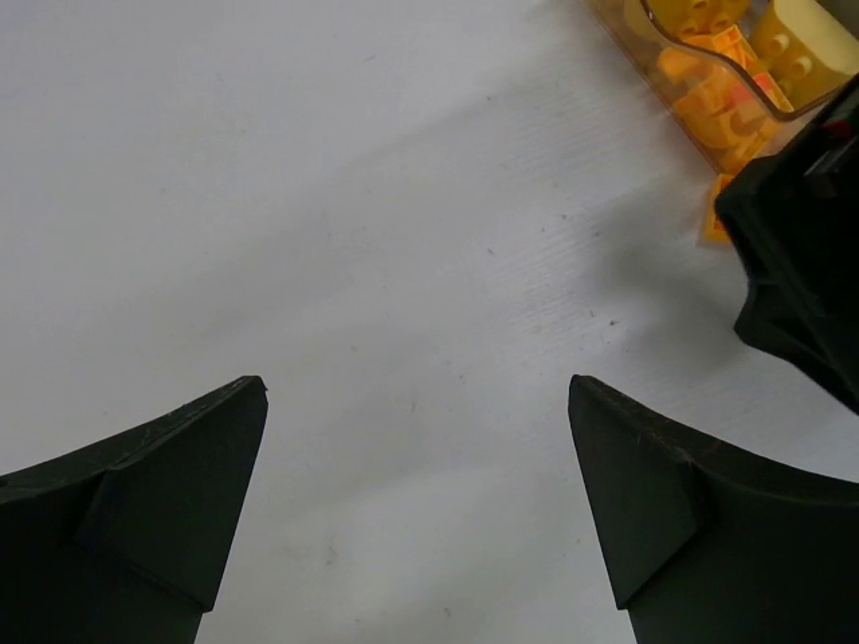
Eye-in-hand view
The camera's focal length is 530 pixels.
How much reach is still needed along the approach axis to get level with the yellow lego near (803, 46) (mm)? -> roughly 175 millimeters
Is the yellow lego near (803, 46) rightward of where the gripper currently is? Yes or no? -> yes
